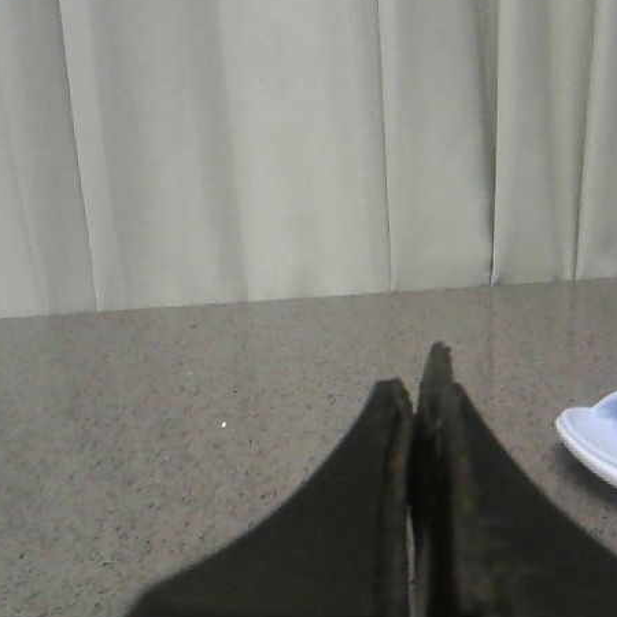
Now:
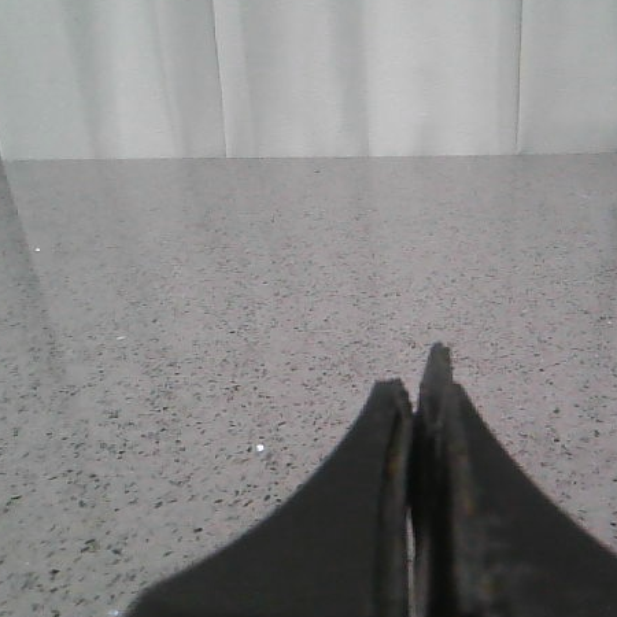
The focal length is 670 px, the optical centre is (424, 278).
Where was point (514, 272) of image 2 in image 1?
hidden
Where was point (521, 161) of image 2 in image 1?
[396, 298]
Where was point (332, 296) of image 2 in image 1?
[208, 504]
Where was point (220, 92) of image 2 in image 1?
[88, 248]
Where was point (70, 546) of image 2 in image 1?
out of view
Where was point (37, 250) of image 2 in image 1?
out of view
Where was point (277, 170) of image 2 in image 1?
[152, 326]
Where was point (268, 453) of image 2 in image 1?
out of view
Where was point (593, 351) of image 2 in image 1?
hidden
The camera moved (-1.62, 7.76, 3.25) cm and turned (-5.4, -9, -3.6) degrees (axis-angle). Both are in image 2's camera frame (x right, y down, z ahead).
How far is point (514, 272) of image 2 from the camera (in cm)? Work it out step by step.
In image 1: hidden, so can't triangulate
Estimated depth ≈ 42.2 cm
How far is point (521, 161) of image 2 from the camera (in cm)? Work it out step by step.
In image 1: (396, 298)
Lens distortion: small
Corrected for the turn = (396, 298) rotated by (5.4, 9, 3.6) degrees = (502, 236)
Shift in y = 236 - 161 = 75 px
Pixels from centre = 236 - 278 = -42 px
Depth = (focal length × move down - pixels from centre × move ahead) / shift = (670 × 7.76 - (-42) × 3.25) / 75 = (5199.2 - (-136.5)) / 75 = 5335.7 / 75 = 71.1 cm
